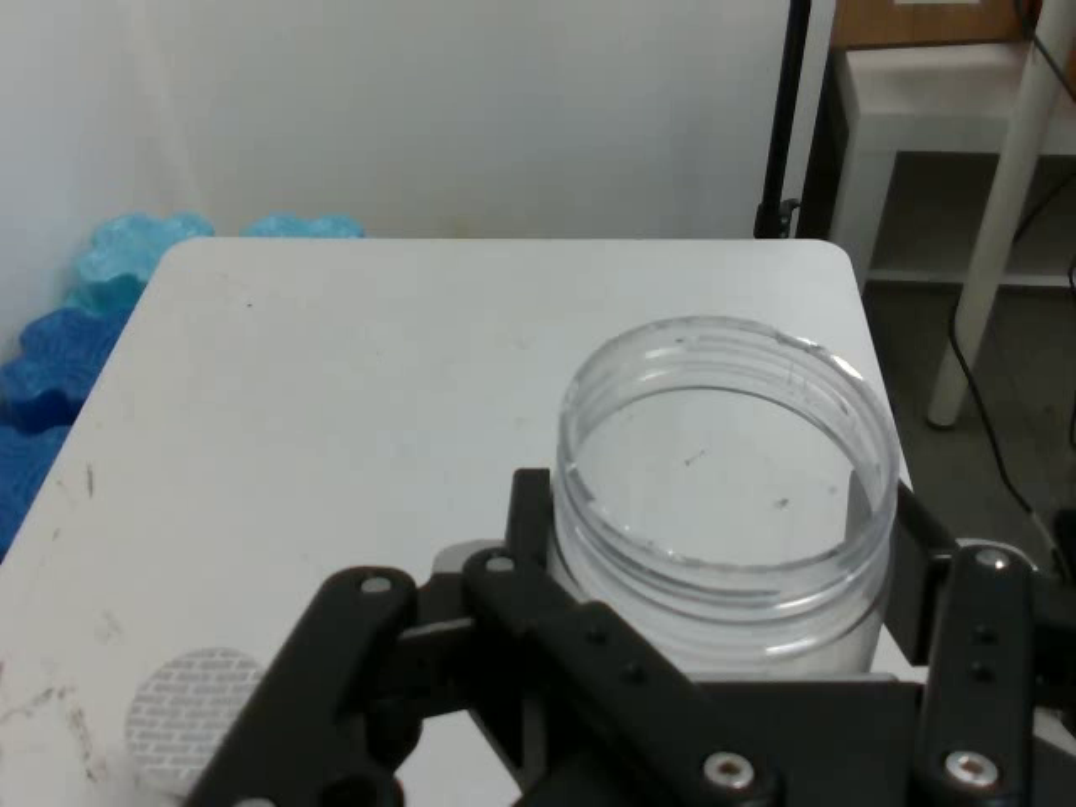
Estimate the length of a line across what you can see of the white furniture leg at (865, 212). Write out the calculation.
True size ≈ 6.1 cm
Opposite edges: (836, 207), (882, 216)
Size in pixels = √((882 - 836)² + (216 - 207)²) = 47 px
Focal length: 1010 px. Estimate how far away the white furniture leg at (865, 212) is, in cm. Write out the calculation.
Depth = focal length · true size / size in pixels = 1010 · 6.1 / 47 = 131.1 cm
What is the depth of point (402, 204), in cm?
134.1
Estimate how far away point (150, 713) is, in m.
0.455
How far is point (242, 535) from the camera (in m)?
0.675
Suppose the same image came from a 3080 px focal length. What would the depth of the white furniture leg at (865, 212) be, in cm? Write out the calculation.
Depth = focal length · true size / size in pixels = 3080 · 6.1 / 47 = 399.7 cm
